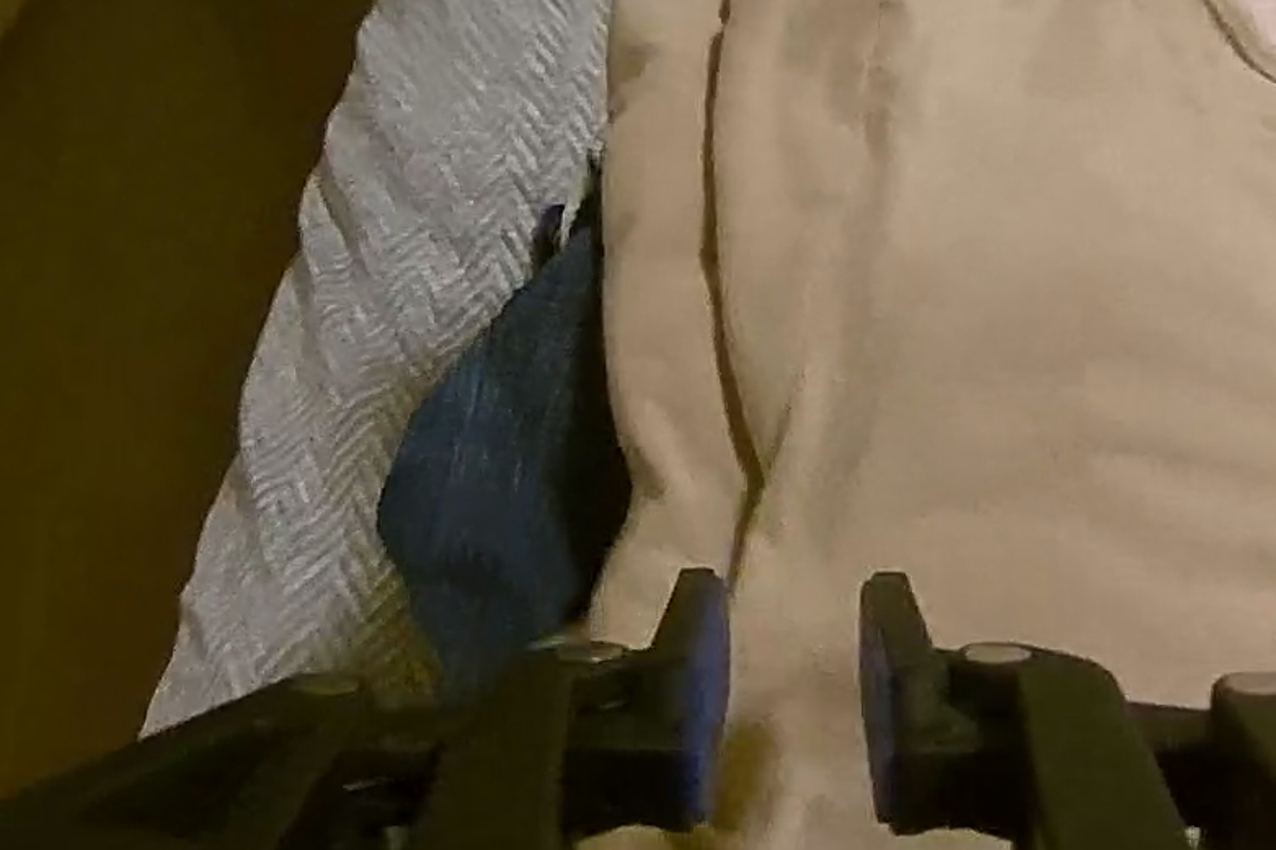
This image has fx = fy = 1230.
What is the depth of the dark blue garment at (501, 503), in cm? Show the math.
Real size: about 8.6 cm
Edges: (436, 657), (600, 270)
Size in pixels = sqrt((600 - 436)^2 + (657 - 270)^2) = 420 px
Distance from the camera = focal length * real size / size in pixels = 1230 * 8.6 / 420 = 25.2 cm
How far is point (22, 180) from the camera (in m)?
1.136
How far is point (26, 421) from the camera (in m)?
1.017
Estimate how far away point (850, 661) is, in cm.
19.8
